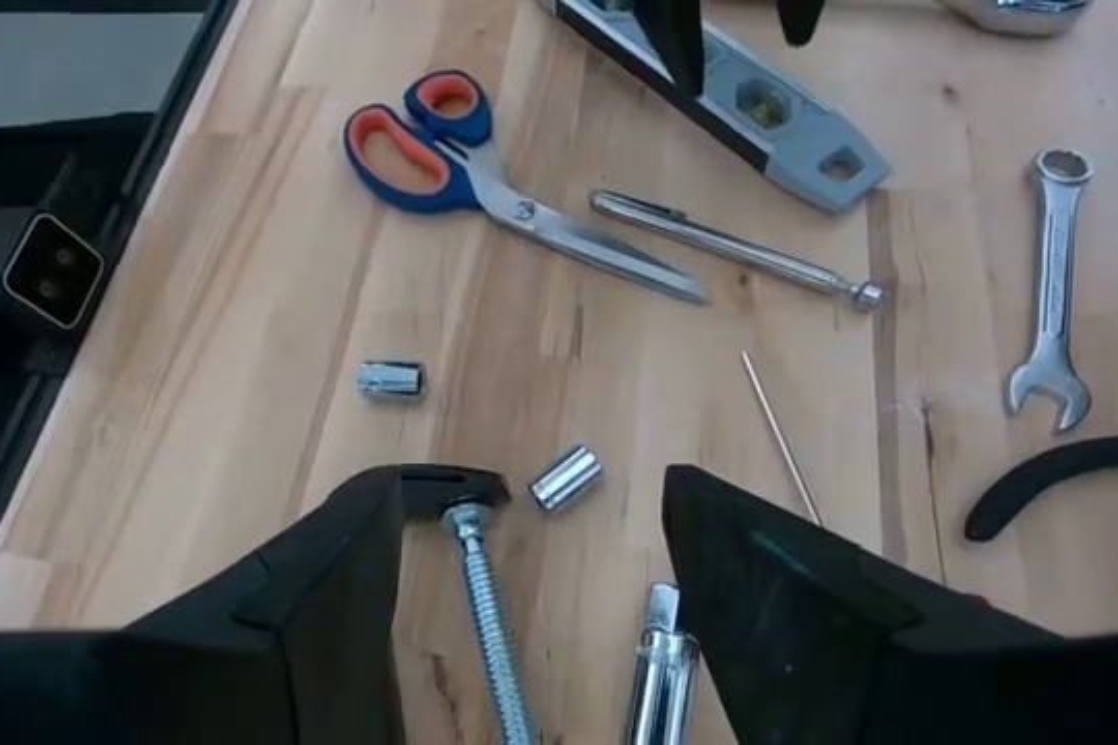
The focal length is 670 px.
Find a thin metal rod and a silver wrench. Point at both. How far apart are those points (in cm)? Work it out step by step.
Thin metal rod: pixel (729, 247), depth ≈ 29.0 cm
Silver wrench: pixel (1048, 290), depth ≈ 26.3 cm
Gap in the image plane ≈ 11.9 cm
Depth gap = 29.0 − 26.3 = 2.7 cm
Total distance = √(gap in the image plane² + depth gap²) = √(11.9² + 2.7²) = 12.2 cm
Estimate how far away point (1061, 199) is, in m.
0.277
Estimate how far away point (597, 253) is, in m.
0.300
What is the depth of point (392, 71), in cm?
37.8
